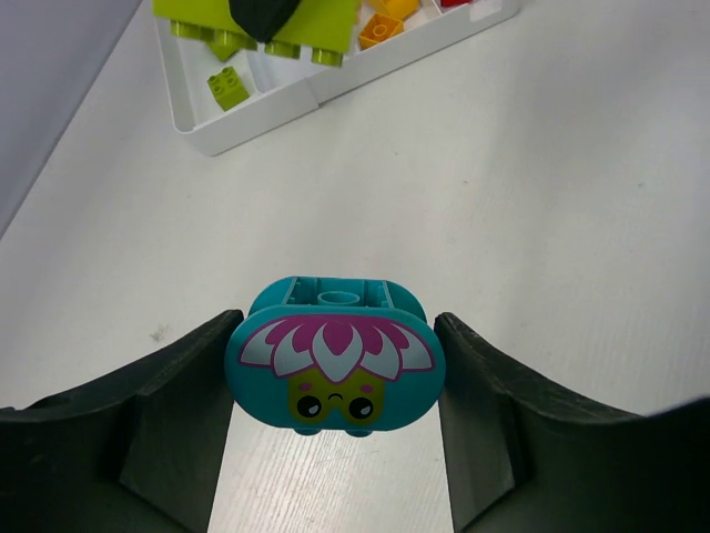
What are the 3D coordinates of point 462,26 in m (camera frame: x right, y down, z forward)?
(0.102, -0.226, 0.392)

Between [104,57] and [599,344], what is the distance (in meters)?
0.637

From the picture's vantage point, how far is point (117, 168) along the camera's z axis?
474 millimetres

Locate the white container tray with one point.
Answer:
(255, 111)

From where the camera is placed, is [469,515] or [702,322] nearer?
[469,515]

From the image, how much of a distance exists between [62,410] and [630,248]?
0.356 metres

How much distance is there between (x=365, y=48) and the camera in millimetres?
413

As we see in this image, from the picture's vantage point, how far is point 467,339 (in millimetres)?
116

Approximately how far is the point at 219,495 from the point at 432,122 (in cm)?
36.1

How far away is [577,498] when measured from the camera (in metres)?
0.057

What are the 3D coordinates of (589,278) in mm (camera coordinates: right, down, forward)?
(176, 3, 317)

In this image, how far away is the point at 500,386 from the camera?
0.276 ft

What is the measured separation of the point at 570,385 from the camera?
299mm

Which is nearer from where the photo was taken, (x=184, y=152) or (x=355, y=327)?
(x=355, y=327)

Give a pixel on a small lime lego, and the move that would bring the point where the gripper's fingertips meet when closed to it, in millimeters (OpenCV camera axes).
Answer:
[232, 88], offset (-114, -204, 285)

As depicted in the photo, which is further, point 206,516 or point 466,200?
point 466,200

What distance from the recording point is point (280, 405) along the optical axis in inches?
4.72

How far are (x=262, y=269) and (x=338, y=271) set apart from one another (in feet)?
0.235

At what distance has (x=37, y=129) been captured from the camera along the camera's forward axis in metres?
0.509

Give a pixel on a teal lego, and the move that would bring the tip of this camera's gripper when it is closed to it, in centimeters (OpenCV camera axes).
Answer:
(335, 366), offset (0.1, 0.8, -3.2)
